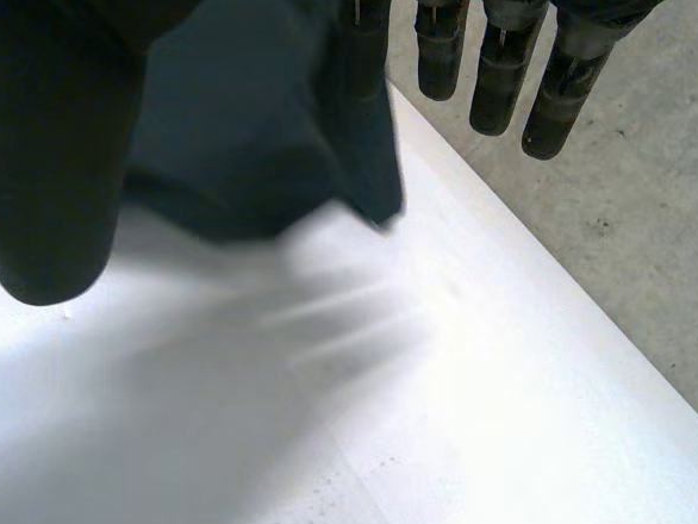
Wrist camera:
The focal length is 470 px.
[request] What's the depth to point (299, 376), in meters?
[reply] 0.212 m
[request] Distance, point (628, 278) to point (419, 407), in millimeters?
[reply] 485 mm
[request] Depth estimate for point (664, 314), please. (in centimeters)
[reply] 58.5 cm
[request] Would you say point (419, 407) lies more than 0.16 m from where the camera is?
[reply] yes
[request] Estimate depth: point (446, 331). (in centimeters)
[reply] 31.8 cm
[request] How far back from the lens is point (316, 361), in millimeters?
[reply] 225 mm
